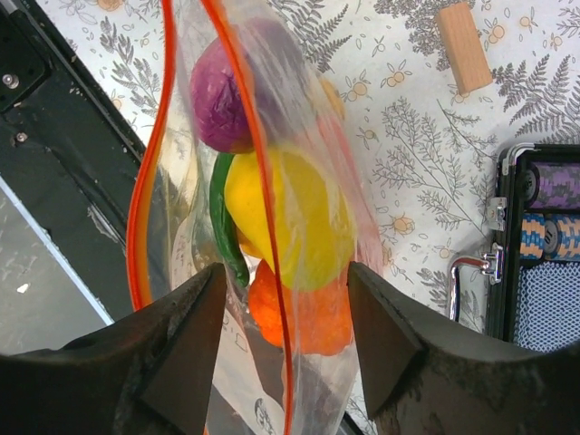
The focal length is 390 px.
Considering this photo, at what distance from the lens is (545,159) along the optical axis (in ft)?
1.072

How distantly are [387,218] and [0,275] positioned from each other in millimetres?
399

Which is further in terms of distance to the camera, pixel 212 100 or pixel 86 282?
pixel 86 282

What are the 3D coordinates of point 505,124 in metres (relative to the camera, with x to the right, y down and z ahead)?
(0.197, -0.085, 0.358)

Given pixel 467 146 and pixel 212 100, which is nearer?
pixel 212 100

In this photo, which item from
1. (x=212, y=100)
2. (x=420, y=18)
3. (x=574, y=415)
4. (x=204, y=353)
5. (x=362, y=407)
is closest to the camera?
(x=574, y=415)

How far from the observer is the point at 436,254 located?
0.369 m

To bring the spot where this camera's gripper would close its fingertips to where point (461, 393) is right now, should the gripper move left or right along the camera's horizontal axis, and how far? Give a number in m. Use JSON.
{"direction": "right", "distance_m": 0.025}

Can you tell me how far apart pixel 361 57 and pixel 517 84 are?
14.4 cm

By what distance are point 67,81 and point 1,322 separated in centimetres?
26.0

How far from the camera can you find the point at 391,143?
0.366 metres

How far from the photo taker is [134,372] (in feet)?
0.217

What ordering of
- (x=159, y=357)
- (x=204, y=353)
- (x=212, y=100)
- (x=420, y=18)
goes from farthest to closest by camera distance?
1. (x=420, y=18)
2. (x=212, y=100)
3. (x=204, y=353)
4. (x=159, y=357)

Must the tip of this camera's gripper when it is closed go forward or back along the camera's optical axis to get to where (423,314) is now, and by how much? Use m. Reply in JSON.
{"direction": "back", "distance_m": 0.055}

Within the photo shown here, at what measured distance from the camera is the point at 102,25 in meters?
0.381

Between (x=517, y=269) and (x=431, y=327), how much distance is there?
0.944 feet

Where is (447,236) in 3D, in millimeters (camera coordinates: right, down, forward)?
(148, 18, 368)

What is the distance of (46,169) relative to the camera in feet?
1.277

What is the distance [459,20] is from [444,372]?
14.39 inches

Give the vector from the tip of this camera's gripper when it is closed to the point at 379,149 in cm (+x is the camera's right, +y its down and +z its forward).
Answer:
(8.5, -8.3, 21.9)

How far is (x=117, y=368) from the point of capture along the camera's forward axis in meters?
0.059

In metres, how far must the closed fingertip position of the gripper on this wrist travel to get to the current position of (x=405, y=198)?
0.248

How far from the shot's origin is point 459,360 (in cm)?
5.7

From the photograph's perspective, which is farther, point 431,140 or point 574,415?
point 431,140

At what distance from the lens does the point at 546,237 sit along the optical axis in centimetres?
33.6

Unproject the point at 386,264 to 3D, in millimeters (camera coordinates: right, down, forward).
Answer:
(92, 45, 374)

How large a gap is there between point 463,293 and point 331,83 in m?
0.232
